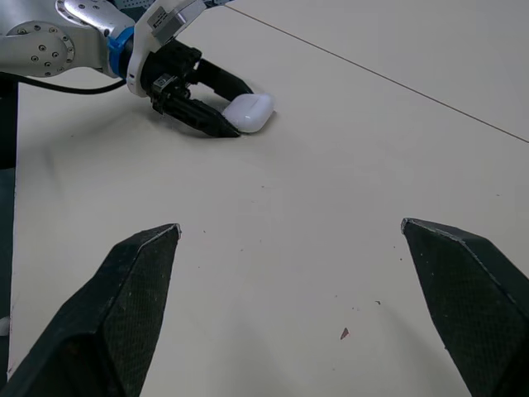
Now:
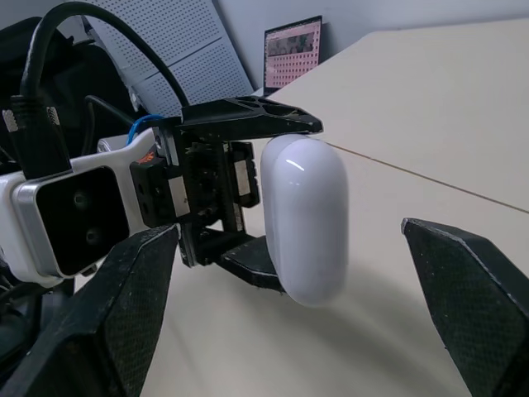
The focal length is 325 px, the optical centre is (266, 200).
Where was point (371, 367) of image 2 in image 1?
[317, 186]
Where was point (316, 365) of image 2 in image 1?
[269, 182]
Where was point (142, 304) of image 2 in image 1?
on the gripper
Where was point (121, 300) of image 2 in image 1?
on the gripper
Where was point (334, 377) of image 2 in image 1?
[284, 190]
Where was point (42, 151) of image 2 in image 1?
out of view
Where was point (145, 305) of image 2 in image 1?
on the gripper
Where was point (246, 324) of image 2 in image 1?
[207, 153]
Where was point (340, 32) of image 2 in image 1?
out of view
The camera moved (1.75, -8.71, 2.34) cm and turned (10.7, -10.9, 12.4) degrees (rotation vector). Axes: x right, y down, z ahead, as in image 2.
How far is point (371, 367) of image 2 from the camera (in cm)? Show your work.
Same point in image 1: (317, 186)
Lens distortion: small
Without the rotation = (317, 186) rotated by (-10.7, 10.9, -12.4) degrees = (386, 229)
Disparity in y = 229 − 367 = -138 px
Pixels from centre = 229 − 200 = 29 px
Depth = (focal length × move down − pixels from centre × move ahead) / disparity = (325 × (-8.71) − 29 × 2.34) / (-138) = (-2830.75 − 67.86) / (-138) = -2898.61 / (-138) = 21.0 cm
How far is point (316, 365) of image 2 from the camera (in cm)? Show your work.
Same point in image 1: (269, 182)
Lens distortion: small
Without the rotation = (269, 182) rotated by (-10.7, 10.9, -12.4) degrees = (334, 236)
Disparity in y = 236 − 365 = -129 px
Pixels from centre = 236 − 200 = 36 px
Depth = (focal length × move down − pixels from centre × move ahead) / disparity = (325 × (-8.71) − 36 × 2.34) / (-129) = (-2830.75 − 84.24) / (-129) = -2914.99 / (-129) = 22.6 cm
